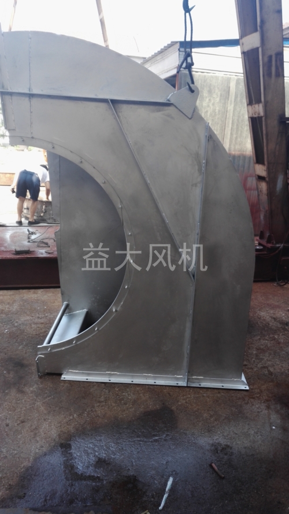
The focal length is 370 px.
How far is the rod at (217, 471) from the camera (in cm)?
183.2
